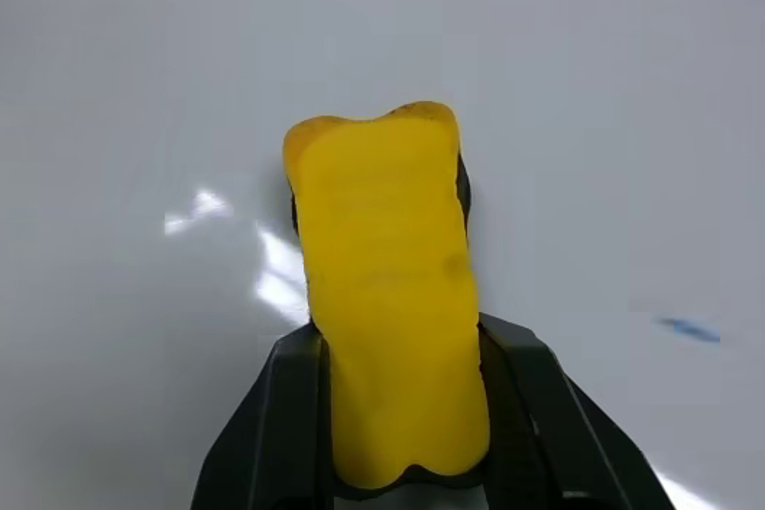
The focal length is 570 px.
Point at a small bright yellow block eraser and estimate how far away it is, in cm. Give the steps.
Pixel: (394, 299)
Endpoints: (367, 122), (418, 465)
Size in pixels = √((418 - 367)² + (465 - 122)²) = 347 px
Real size ≈ 6.2 cm
Distance from the camera = focal length × real size / size in pixels = 570 × 6.2 / 347 = 10.2 cm
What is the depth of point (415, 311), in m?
0.092
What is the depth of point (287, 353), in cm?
8.7
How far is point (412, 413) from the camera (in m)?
0.087
